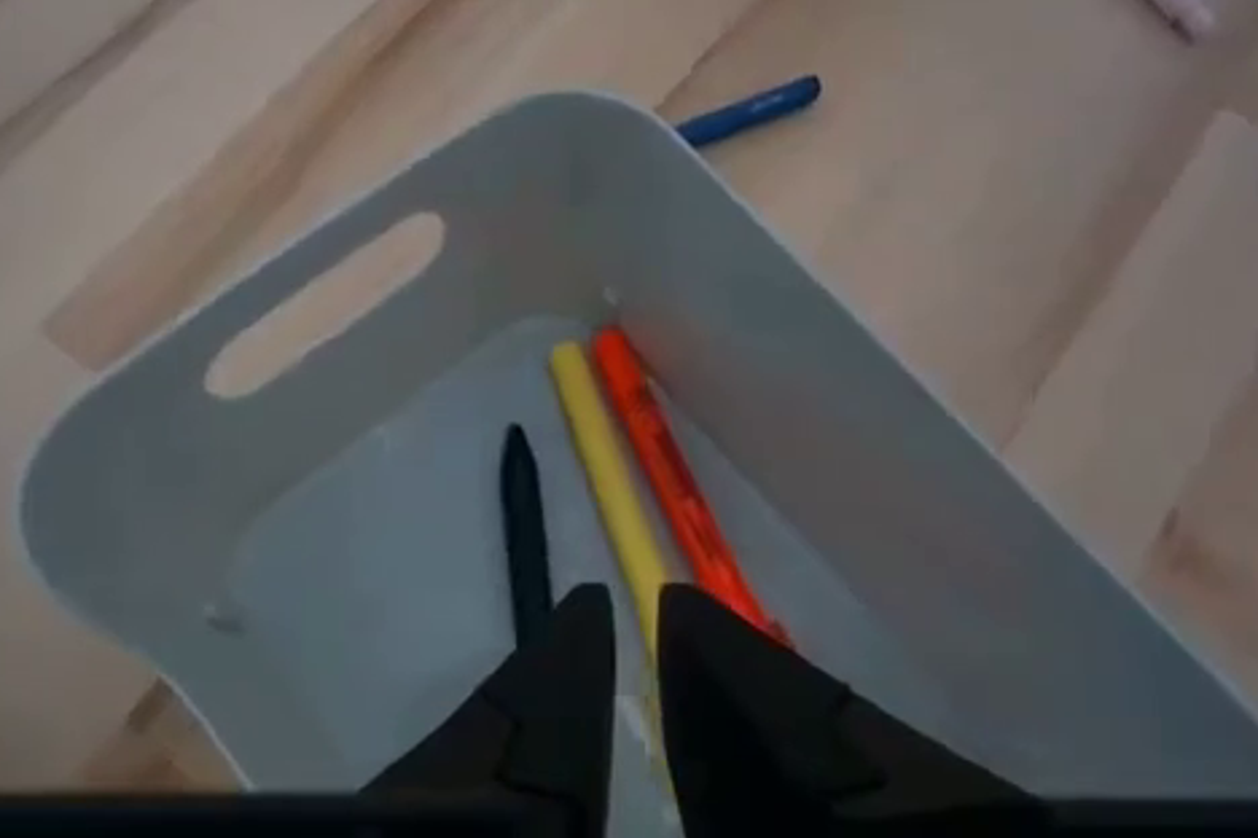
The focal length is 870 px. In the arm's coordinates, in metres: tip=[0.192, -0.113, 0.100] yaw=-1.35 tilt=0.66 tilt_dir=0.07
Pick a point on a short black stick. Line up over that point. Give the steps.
Short black stick: at (517, 525)
Spot straight below the gripper: (554, 689)
Error right in the picture ~ -0.011 m
Error up in the picture ~ 0.040 m
Picture right, in the arm's axes = (cos(yaw), sin(yaw)) = (cos(-1.35), sin(-1.35)) = (0.219, -0.976)
Picture up, in the arm's axes = (-sin(yaw), cos(yaw)) = (0.976, 0.219)
Move = error right * picture right + error up * picture up = -0.011 * (0.219, -0.976) + 0.040 * (0.976, 0.219) = (0.037, 0.019) m
Goal = tip + move = (0.192, -0.113) + (0.037, 0.019) = (0.229, -0.094) m
Length of the move = sqrt(0.037**2 + 0.019**2) = 0.042 m
Lined up before moving (within 0.02 m)? 0.042 >= 0.02, so no
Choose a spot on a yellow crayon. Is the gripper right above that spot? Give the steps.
Yellow crayon: at (608, 484)
Spot straight below the gripper: (554, 689)
Error right in the picture ~ 0.011 m
Error up in the picture ~ 0.050 m
Picture right, in the arm's axes = (cos(yaw), sin(yaw)) = (cos(-1.35), sin(-1.35)) = (0.219, -0.976)
Picture up, in the arm's axes = (-sin(yaw), cos(yaw)) = (0.976, 0.219)
Move = error right * picture right + error up * picture up = 0.011 * (0.219, -0.976) + 0.050 * (0.976, 0.219) = (0.051, 0.000) m
Goal = tip + move = (0.192, -0.113) + (0.051, 0.000) = (0.243, -0.113) m
Length of the move = sqrt(0.051**2 + 0.000**2) = 0.051 m
Lined up (within 0.02 m)? 0.051 >= 0.02, so no
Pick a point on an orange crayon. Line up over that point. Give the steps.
Orange crayon: at (673, 484)
Spot straight below the gripper: (554, 689)
Error right in the picture ~ 0.028 m
Error up in the picture ~ 0.050 m
Picture right, in the arm's axes = (cos(yaw), sin(yaw)) = (cos(-1.35), sin(-1.35)) = (0.219, -0.976)
Picture up, in the arm's axes = (-sin(yaw), cos(yaw)) = (0.976, 0.219)
Move = error right * picture right + error up * picture up = 0.028 * (0.219, -0.976) + 0.050 * (0.976, 0.219) = (0.055, -0.016) m
Goal = tip + move = (0.192, -0.113) + (0.055, -0.016) = (0.247, -0.129) m
Length of the move = sqrt(0.055**2 + (-0.016)**2) = 0.057 m
Lined up before moving (within 0.02 m)? 0.057 >= 0.02, so no
